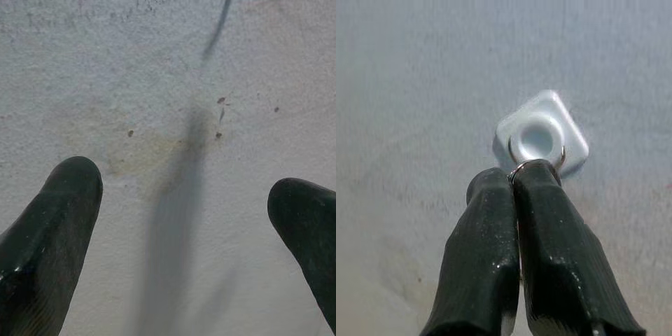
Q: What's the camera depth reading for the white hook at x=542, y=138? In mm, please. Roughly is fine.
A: 145
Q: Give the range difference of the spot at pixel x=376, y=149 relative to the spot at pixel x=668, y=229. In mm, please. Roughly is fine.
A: 74
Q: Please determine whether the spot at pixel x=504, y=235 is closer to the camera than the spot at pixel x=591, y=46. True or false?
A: true
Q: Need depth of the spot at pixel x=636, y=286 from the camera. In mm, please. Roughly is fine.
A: 138
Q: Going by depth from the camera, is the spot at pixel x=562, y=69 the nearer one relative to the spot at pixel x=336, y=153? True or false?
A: true
